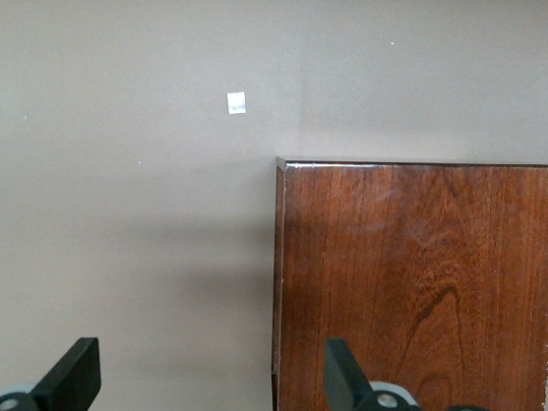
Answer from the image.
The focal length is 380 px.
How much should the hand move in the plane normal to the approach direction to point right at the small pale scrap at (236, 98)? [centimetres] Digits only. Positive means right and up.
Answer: (1.0, 17.9)
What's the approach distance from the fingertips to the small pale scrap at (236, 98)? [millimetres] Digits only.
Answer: 402
